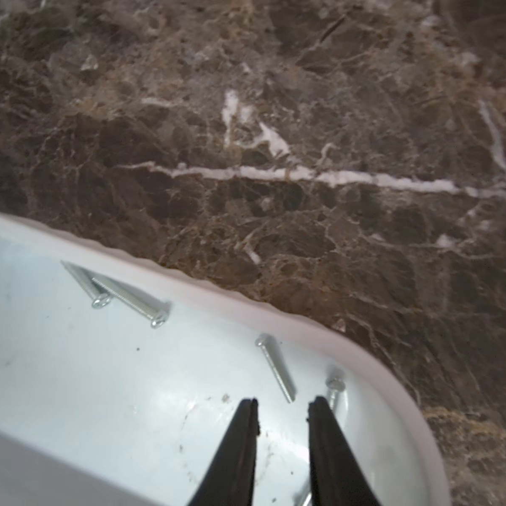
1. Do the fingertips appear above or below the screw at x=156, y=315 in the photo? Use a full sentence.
The fingertips appear below the screw at x=156, y=315 in the photo.
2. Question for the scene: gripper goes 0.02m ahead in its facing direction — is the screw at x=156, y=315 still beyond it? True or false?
true
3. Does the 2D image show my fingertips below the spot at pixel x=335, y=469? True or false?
False.
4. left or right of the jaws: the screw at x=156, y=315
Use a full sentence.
From the hand's current position, the screw at x=156, y=315 is to the left.
